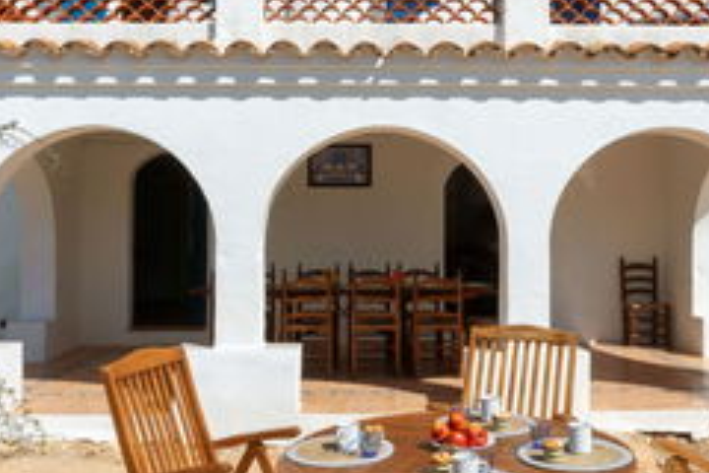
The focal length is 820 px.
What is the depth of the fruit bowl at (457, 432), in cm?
405.1
